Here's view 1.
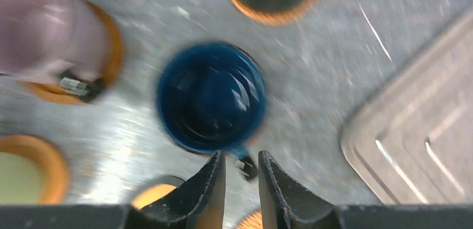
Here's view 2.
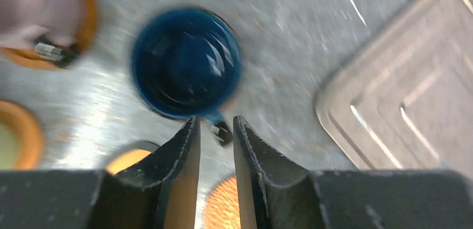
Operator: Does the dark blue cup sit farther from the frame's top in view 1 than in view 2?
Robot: yes
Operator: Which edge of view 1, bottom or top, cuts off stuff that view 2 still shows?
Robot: bottom
